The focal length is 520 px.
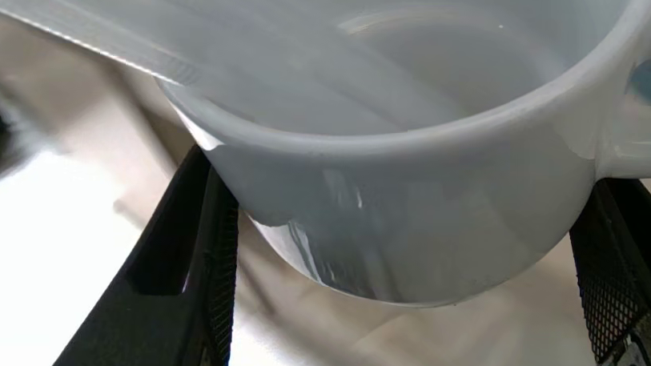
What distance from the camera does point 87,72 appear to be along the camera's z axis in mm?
833

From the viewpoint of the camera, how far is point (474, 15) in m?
0.12

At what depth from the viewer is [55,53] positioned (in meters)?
0.93

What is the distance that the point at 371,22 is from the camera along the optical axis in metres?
0.13

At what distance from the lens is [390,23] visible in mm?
129

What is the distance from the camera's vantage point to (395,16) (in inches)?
5.07
